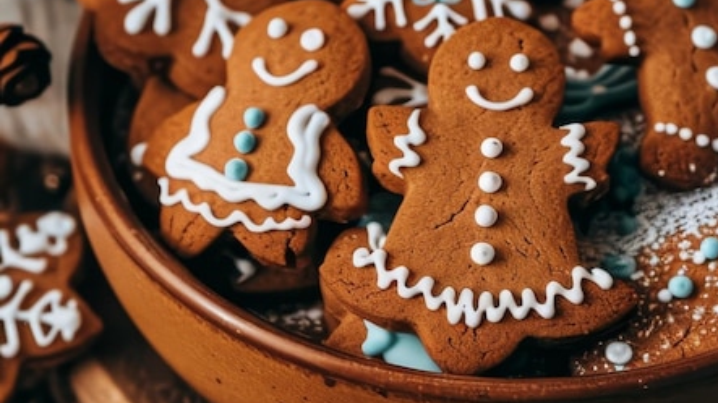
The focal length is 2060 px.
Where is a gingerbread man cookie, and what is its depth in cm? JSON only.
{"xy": [480, 209], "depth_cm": 50.4}
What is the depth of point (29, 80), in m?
0.550
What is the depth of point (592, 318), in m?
0.493
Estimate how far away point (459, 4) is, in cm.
54.6
